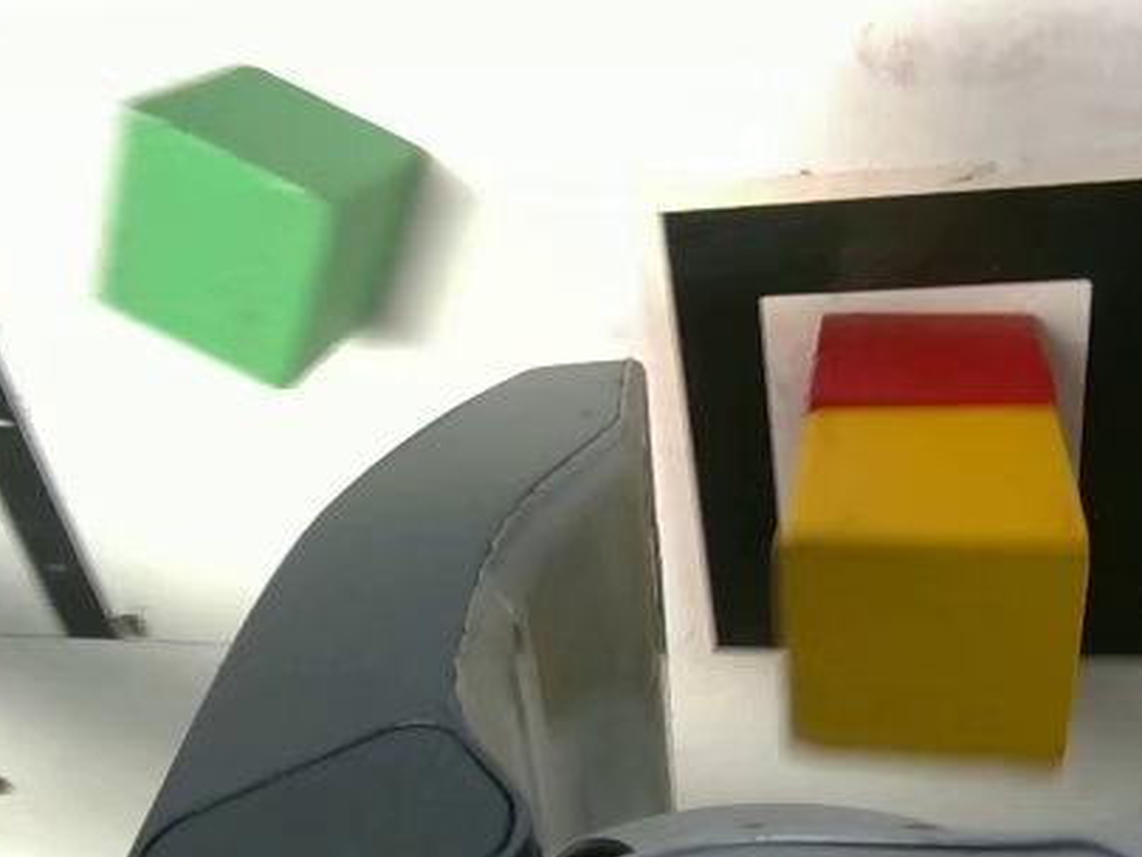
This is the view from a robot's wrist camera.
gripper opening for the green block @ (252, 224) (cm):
6
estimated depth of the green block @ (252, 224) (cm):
19
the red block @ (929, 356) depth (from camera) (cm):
20
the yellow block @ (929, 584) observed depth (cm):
15
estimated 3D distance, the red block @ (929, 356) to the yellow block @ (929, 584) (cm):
6
